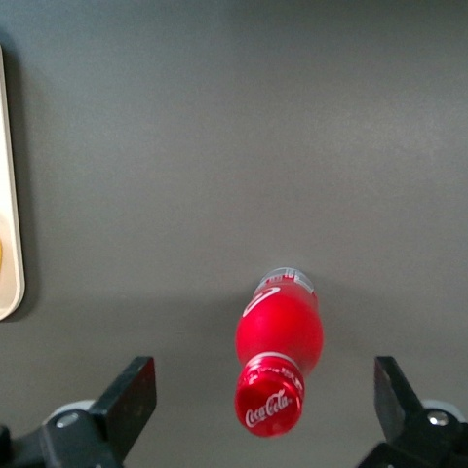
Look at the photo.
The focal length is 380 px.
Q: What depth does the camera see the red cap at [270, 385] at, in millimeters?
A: 137 mm.
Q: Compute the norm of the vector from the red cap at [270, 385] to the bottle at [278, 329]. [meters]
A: 0.05 m.
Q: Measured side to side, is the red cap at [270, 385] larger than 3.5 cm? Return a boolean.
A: False
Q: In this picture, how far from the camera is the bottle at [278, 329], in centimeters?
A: 18 cm.
